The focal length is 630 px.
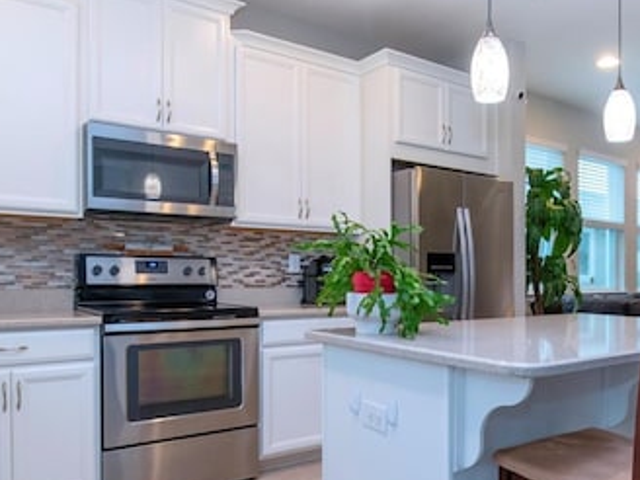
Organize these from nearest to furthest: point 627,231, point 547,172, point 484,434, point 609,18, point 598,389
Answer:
point 484,434 < point 598,389 < point 609,18 < point 547,172 < point 627,231

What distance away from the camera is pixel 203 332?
10.1 ft

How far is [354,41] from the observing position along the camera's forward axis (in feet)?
14.7

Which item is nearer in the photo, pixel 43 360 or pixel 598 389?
pixel 598 389

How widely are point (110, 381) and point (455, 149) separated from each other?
8.27 feet

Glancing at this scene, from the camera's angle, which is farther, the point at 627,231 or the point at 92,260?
the point at 627,231

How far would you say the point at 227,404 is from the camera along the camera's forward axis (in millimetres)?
3157

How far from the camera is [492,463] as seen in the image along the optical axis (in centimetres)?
169

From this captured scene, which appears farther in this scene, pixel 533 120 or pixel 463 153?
pixel 533 120

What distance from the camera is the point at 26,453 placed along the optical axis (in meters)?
2.69

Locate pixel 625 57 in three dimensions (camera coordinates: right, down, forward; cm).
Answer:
(229, -136, 470)

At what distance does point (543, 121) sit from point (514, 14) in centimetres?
189

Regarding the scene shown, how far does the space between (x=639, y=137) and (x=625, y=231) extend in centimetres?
108

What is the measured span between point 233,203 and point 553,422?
6.81 ft

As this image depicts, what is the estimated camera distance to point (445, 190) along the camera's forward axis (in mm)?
3859

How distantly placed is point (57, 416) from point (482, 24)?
337 cm

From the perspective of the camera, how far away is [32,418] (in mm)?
2716

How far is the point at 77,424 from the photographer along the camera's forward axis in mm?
2806

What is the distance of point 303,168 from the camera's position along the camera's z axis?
378 centimetres

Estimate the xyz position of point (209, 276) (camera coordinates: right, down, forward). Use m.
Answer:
(-0.59, 0.20, 3.48)

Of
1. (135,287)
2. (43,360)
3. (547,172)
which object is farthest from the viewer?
(547,172)

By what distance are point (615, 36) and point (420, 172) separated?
5.90 ft

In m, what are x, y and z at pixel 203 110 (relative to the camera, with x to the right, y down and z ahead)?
(-0.59, -0.66, 3.42)
